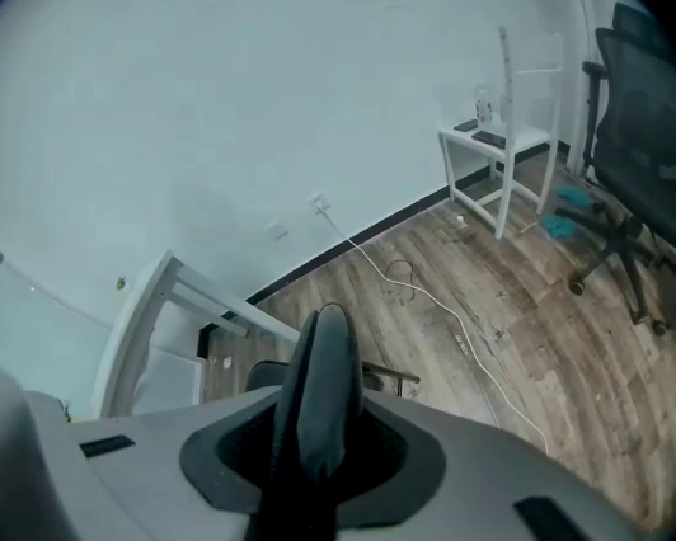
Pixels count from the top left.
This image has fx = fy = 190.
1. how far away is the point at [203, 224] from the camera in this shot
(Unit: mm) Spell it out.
Eight hundred forty-six millimetres
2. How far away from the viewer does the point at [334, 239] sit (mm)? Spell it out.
One thousand forty-eight millimetres
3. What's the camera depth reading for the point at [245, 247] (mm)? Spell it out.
Nine hundred eighty-eight millimetres
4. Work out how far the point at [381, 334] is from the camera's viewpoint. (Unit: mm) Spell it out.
Eight hundred fifty millimetres
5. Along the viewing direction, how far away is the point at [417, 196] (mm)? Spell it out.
Nine hundred twenty-seven millimetres
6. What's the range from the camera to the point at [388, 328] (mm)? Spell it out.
Eight hundred fifty-two millimetres
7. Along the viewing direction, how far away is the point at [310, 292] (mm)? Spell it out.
One thousand two hundred thirty-six millimetres
